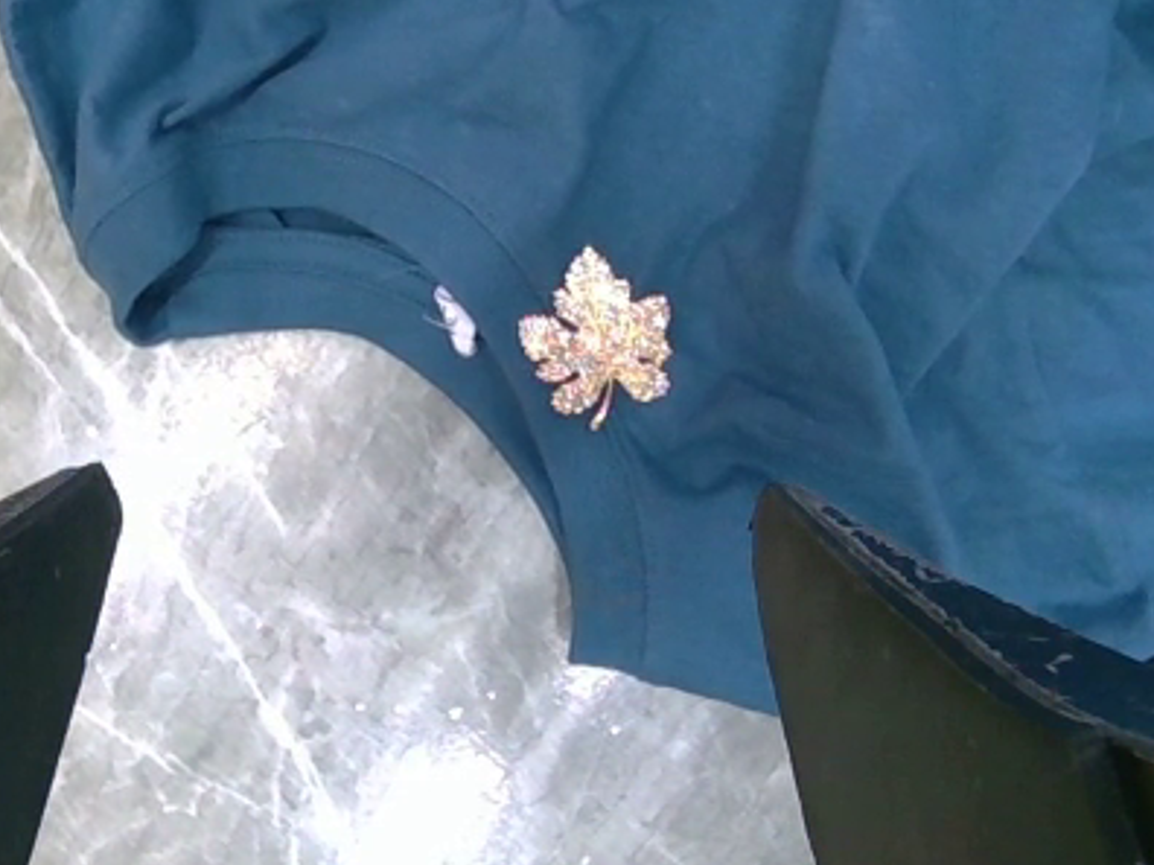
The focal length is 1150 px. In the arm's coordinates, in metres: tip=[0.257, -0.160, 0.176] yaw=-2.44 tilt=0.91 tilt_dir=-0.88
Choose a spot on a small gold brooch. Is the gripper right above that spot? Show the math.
Small gold brooch: at (610, 345)
Going straight down, the gripper lands at: (445, 451)
Error right in the picture ≈ 0.043 m
Error up in the picture ≈ 0.029 m
Picture right, in the arm's axes = (cos(yaw), sin(yaw)) = (cos(-2.44), sin(-2.44)) = (-0.764, -0.645)
Picture up, in the arm's axes = (-sin(yaw), cos(yaw)) = (0.645, -0.764)
Move = error right · picture right + error up · picture up = 0.043 · (-0.764, -0.645) + 0.029 · (0.645, -0.764) = (-0.014, -0.050) m
New position = tip + move = (0.257, -0.160) + (-0.014, -0.050) = (0.243, -0.210) m
Distance to move = √((-0.014)² + (-0.050)²) = 0.052 m
Lined up (within 0.02 m)? 0.052 ≥ 0.02, so no
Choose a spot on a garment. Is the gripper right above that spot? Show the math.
Garment: at (933, 13)
Going straight down, the gripper lands at: (445, 451)
Error right in the picture ≈ 0.115 m
Error up in the picture ≈ 0.106 m
Picture right, in the arm's axes = (cos(yaw), sin(yaw)) = (cos(-2.44), sin(-2.44)) = (-0.764, -0.645)
Picture up, in the arm's axes = (-sin(yaw), cos(yaw)) = (0.645, -0.764)
Move = error right · picture right + error up · picture up = 0.115 · (-0.764, -0.645) + 0.106 · (0.645, -0.764) = (-0.019, -0.155) m
New position = tip + move = (0.257, -0.160) + (-0.019, -0.155) = (0.238, -0.315) m
Distance to move = √((-0.019)² + (-0.155)²) = 0.156 m
Lined up (within 0.02 m)? 0.156 ≥ 0.02, so no
